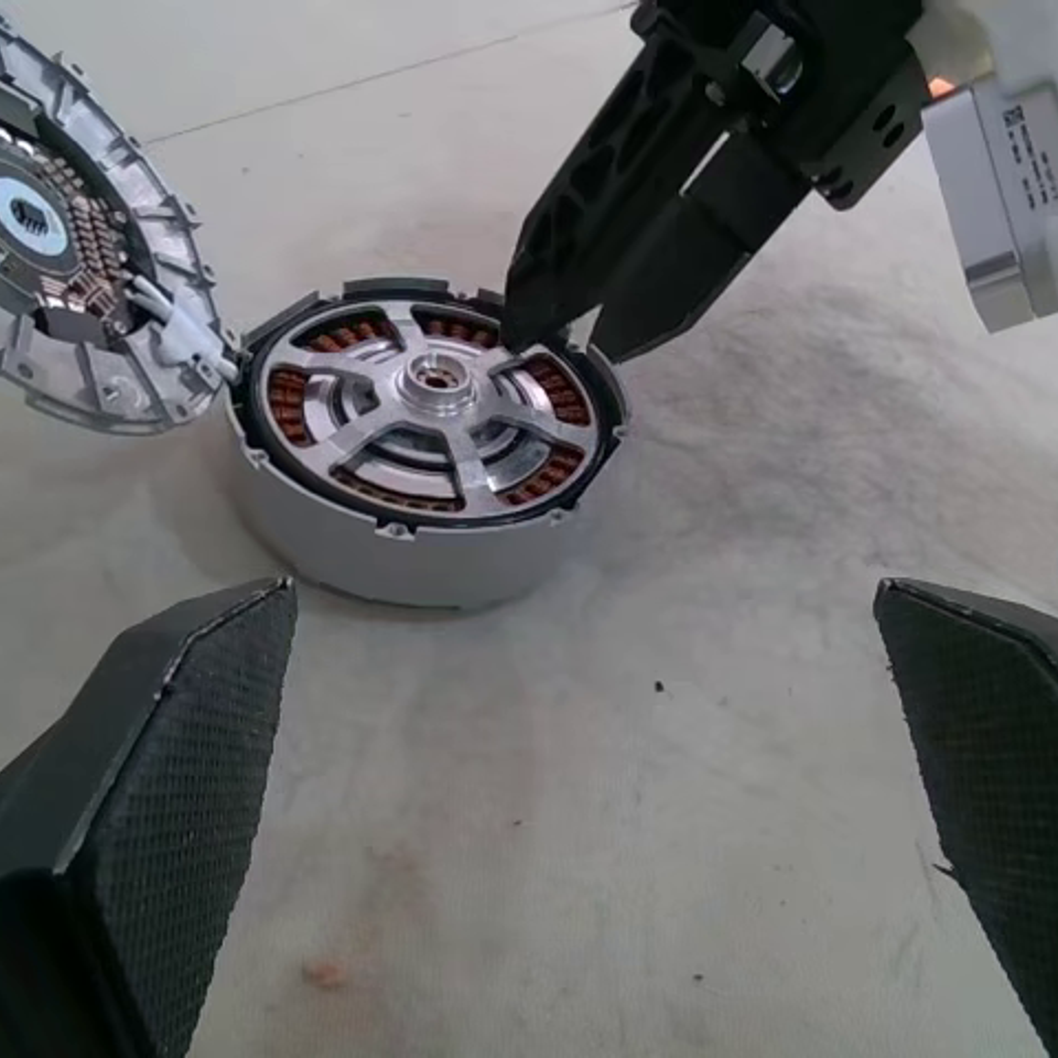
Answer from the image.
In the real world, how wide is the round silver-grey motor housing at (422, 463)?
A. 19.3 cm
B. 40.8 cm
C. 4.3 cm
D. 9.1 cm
D.
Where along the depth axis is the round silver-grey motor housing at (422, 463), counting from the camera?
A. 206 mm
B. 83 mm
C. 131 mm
A.
